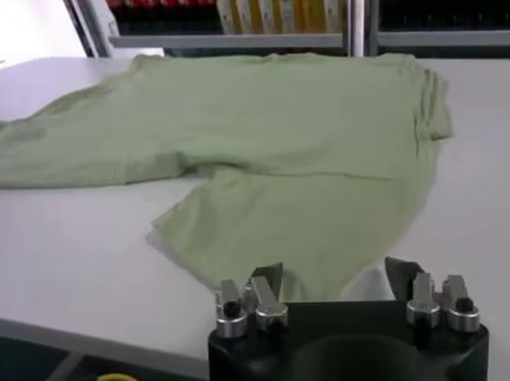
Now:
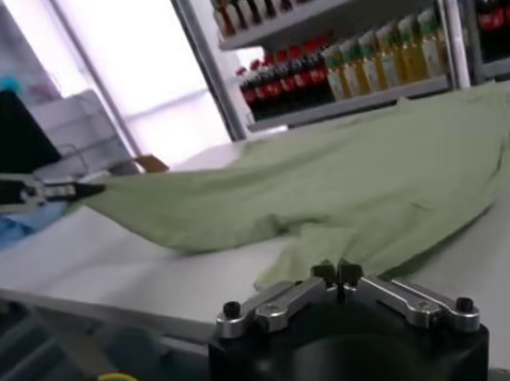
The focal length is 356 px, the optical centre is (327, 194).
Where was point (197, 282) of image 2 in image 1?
[5, 251]
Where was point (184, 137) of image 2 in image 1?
[14, 29]
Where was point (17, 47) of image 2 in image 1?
out of view
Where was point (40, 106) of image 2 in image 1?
out of view
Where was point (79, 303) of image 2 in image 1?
out of view
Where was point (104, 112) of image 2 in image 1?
out of view
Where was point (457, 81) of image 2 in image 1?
[352, 42]
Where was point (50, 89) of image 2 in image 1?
out of view
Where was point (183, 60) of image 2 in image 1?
out of view
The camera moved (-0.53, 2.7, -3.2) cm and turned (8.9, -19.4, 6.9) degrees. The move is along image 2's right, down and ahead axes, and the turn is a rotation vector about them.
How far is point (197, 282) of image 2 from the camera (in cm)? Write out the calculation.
In image 1: (5, 251)
Lens distortion: small
Corrected for the turn = (5, 251) rotated by (-8.9, 19.4, -6.9) degrees = (180, 319)
Parallax in y = 319 − 282 = 37 px
Pixels from centre = 319 − 194 = 125 px
Depth = (focal length × move down − pixels from centre × move ahead) ÷ parallax = (356 × 2.7 − 125 × (-3.2)) ÷ 37 = (961.2 − (-400)) ÷ 37 = 1361.2 ÷ 37 = 36.8 cm
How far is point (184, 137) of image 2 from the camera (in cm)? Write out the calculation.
In image 1: (14, 29)
Lens distortion: small
Corrected for the turn = (14, 29) rotated by (-8.9, 19.4, -6.9) degrees = (182, 140)
Parallax in y = 140 − 137 = 3 px, too small to triangulate
Depth ≈ 276.2 cm
